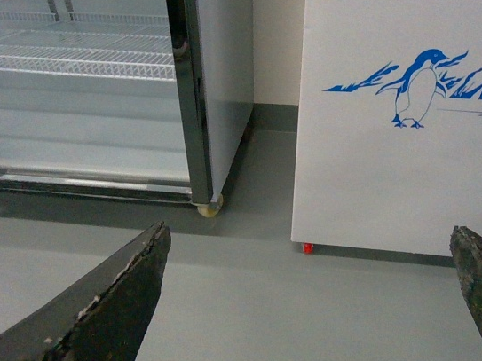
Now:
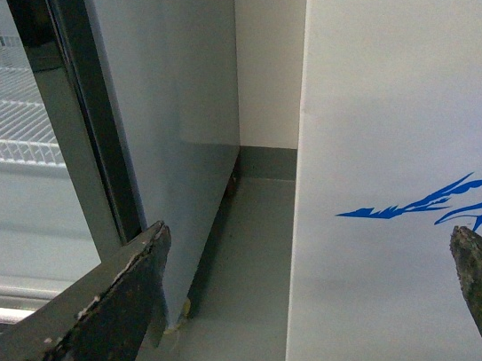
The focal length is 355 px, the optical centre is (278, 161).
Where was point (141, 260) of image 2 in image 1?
on the gripper
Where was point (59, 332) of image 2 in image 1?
on the gripper
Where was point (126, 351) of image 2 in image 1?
on the gripper
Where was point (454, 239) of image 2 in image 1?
on the gripper
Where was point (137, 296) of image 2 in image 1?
on the gripper
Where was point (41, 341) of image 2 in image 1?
on the gripper
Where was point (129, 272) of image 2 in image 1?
on the gripper
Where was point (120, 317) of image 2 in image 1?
on the gripper
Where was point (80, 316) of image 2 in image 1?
on the gripper
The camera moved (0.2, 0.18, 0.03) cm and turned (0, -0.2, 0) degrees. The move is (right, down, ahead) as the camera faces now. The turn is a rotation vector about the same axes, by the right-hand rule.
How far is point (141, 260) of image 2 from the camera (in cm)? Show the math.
In image 1: it moves with the camera, so can't triangulate
Depth ≈ 8.2 cm
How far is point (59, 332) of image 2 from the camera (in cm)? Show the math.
In image 1: it moves with the camera, so can't triangulate
Depth ≈ 6.1 cm
